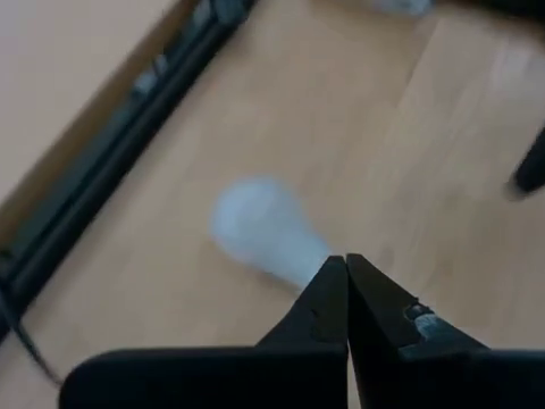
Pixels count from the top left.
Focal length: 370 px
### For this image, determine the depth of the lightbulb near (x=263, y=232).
It's roughly 25.7 cm from the lens.

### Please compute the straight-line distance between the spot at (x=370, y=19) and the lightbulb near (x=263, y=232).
21.6 cm

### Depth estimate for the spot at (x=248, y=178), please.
Looks like 27.7 cm.

